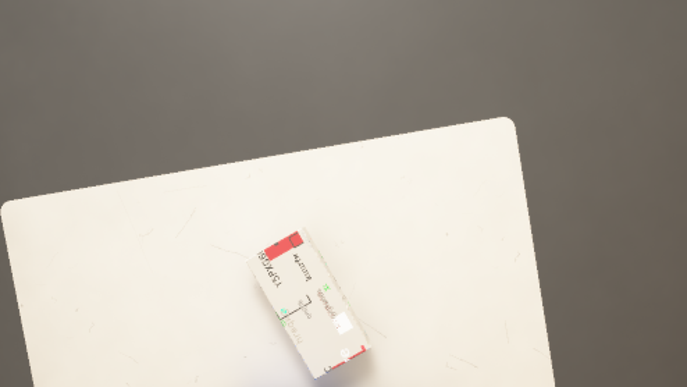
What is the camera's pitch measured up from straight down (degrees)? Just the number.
3
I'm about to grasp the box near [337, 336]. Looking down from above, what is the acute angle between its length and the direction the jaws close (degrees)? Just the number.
60
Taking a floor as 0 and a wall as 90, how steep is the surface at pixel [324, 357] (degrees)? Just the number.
0
